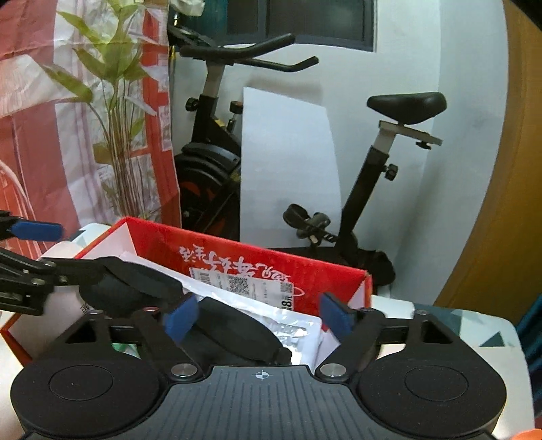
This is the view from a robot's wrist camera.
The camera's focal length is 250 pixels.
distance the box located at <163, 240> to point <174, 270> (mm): 43
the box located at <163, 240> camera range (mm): 295
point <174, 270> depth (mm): 312
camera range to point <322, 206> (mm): 791
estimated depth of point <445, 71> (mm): 570
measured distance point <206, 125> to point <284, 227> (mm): 439
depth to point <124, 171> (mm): 603
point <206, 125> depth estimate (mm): 797
